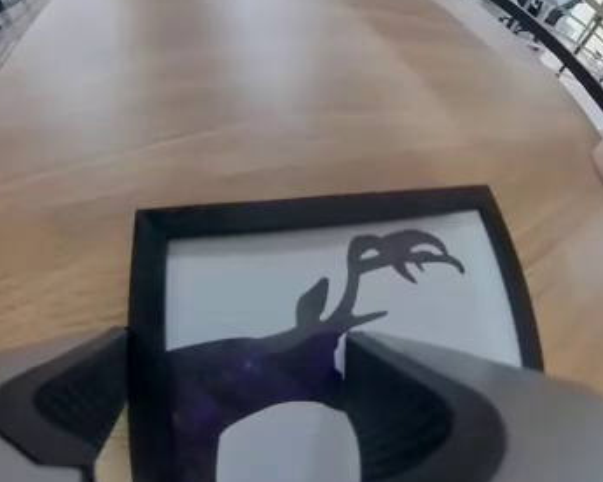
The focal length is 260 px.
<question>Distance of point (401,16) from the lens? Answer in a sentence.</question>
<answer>Measured from the camera, point (401,16) is 11.7 in away.</answer>
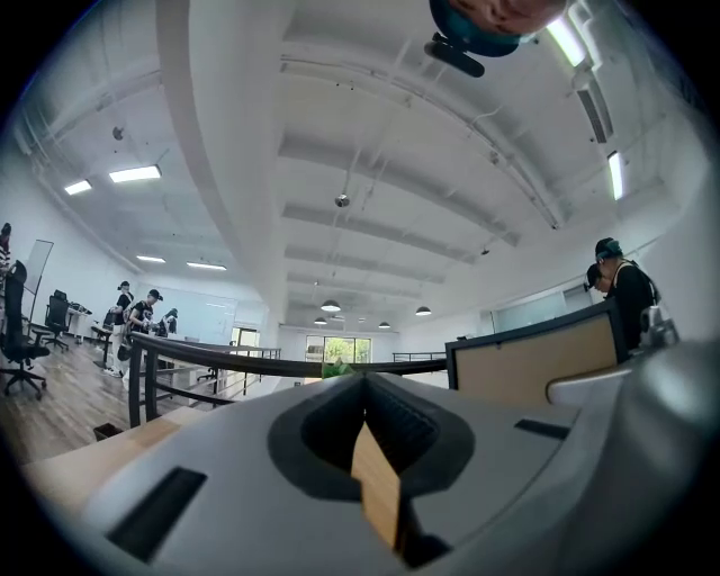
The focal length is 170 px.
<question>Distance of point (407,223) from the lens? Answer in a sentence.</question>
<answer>Measured from the camera, point (407,223) is 136.2 in away.</answer>
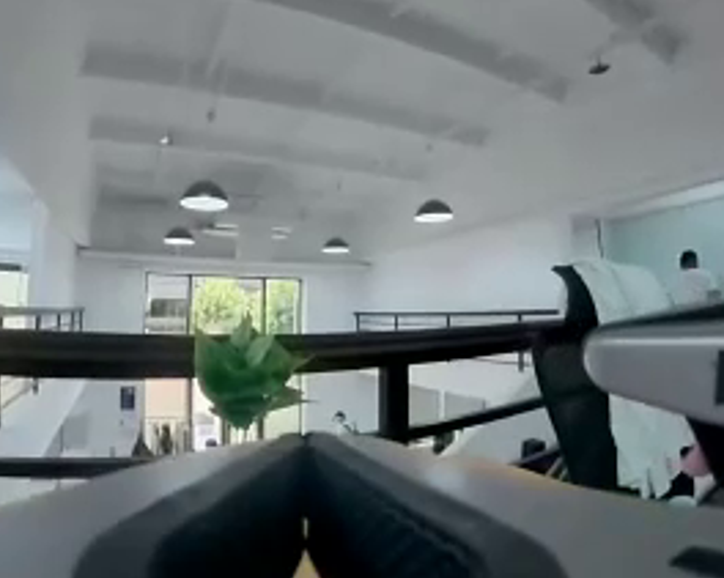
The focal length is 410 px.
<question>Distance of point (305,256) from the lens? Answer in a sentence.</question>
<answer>Measured from the camera, point (305,256) is 260.8 in away.</answer>
